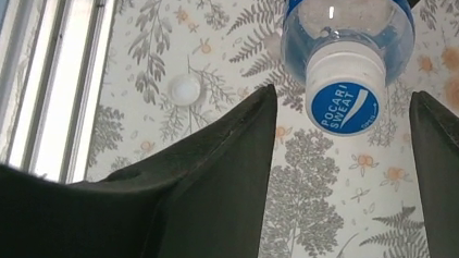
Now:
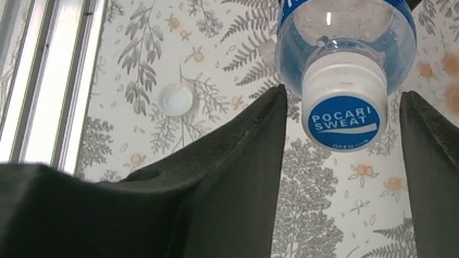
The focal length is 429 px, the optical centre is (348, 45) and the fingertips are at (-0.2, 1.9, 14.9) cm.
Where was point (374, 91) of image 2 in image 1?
[374, 79]
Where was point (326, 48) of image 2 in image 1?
[329, 38]
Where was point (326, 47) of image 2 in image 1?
[329, 37]
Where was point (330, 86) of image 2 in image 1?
[332, 73]
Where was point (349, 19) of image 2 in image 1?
[351, 12]
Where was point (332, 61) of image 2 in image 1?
[334, 50]
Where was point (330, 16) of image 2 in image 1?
[332, 10]
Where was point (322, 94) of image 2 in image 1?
[325, 80]
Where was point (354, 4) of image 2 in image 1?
out of view
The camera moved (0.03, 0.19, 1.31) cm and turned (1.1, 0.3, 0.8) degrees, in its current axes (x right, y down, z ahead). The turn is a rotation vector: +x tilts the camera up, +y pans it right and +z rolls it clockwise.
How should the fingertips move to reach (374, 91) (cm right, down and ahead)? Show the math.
Same point in image 1: (374, 79)
Lens distortion: small
Without the rotation = (374, 79) rotated by (-1.1, -0.3, -0.8) degrees = (372, 87)
Shift in y = 87 - 91 = -4 px, too small to triangulate
Depth by eye: about 14.4 cm
Right of the camera = (x - centre x) * depth / focal length = (374 - 348) * 14.4 / 429 = 0.9 cm
Down from the camera = (y - centre y) * depth / focal length = (91 - 45) * 14.4 / 429 = 1.5 cm
From the fingertips = (right, down, depth) - fingertips = (0.9, 1.5, 14.4) - (-0.2, 1.9, 14.9) = (1.1, -0.4, -0.5) cm
Between the fingers? yes
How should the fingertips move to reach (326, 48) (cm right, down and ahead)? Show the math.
Same point in image 1: (329, 38)
Lens distortion: small
Without the rotation = (329, 38) rotated by (-1.1, -0.3, -0.8) degrees = (327, 47)
Shift in x = 327 - 326 = 1 px, too small to triangulate
Depth by eye: about 15.9 cm
Right of the camera = (x - centre x) * depth / focal length = (326 - 348) * 15.9 / 429 = -0.8 cm
Down from the camera = (y - centre y) * depth / focal length = (48 - 45) * 15.9 / 429 = 0.1 cm
From the fingertips = (right, down, depth) - fingertips = (-0.8, 0.1, 15.9) - (-0.2, 1.9, 14.9) = (-0.6, -1.8, 1.0) cm
Between the fingers? no
